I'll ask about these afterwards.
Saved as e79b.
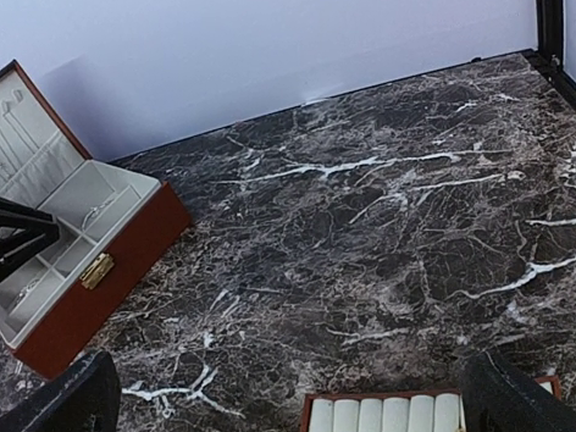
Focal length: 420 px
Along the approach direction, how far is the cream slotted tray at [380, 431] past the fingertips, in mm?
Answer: Around 58 mm.
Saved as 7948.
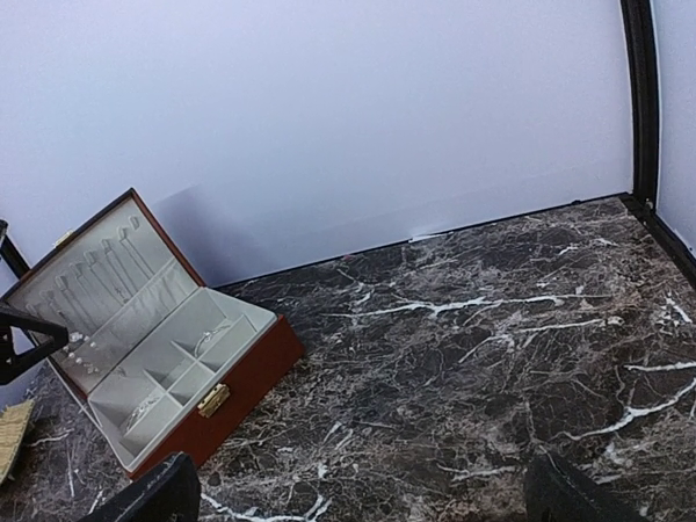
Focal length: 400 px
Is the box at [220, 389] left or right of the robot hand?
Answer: Left.
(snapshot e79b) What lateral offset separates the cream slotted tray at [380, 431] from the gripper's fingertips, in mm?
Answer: Right 52 mm.
